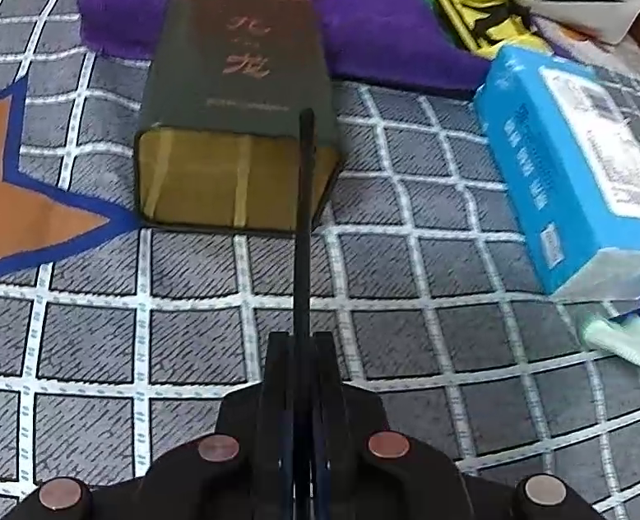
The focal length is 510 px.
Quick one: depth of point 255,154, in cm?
Around 18.5 centimeters.
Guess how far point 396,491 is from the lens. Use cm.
Around 7.6 centimeters.
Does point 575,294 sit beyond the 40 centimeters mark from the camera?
No.
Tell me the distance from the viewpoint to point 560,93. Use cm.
Around 27.2 centimeters.
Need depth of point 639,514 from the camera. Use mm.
Around 200 millimeters.
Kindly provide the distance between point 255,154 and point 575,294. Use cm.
Around 18.9 centimeters.
